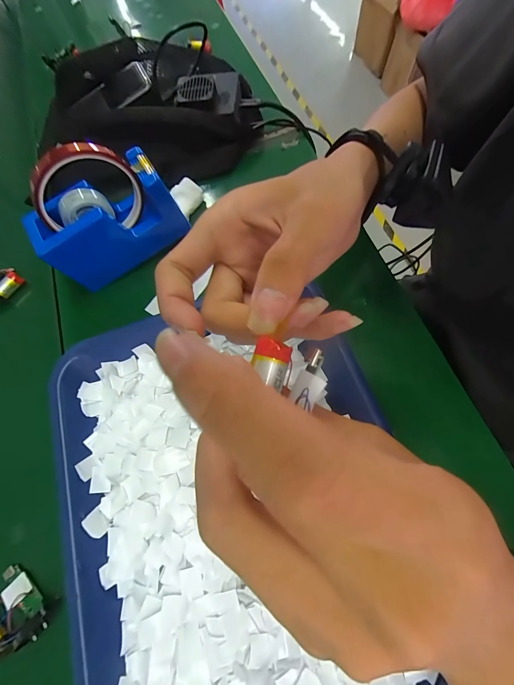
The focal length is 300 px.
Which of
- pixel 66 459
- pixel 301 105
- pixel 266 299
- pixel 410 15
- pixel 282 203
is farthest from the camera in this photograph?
pixel 301 105

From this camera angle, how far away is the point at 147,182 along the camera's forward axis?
263mm

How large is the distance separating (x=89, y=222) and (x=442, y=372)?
0.356 m

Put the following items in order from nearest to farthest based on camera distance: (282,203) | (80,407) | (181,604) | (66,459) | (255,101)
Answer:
(282,203)
(181,604)
(66,459)
(80,407)
(255,101)

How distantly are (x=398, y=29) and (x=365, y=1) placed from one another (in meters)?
0.366

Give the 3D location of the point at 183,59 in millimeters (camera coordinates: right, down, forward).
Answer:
(-108, -413, 432)

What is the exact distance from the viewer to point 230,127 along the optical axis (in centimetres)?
35.3

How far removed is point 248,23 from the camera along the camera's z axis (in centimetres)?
197.1

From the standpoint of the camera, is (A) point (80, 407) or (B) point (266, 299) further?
(A) point (80, 407)

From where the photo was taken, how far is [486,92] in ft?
0.679

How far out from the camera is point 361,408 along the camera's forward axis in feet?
0.740

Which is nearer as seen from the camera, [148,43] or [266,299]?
[266,299]

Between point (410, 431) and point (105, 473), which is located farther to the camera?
point (410, 431)

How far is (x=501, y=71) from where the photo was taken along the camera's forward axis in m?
0.195

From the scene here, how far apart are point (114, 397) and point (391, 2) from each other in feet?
7.599

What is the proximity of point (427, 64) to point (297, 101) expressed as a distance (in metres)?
1.729

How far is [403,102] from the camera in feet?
0.979

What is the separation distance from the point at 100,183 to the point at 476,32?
0.368 metres

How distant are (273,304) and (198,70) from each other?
39.4cm

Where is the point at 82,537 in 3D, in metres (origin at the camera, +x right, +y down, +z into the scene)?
(-0.127, 0.142, 0.215)

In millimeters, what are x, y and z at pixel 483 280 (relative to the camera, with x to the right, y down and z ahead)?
(179, -49, 234)

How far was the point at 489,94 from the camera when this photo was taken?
205 mm

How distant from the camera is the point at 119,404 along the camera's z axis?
10.53 inches
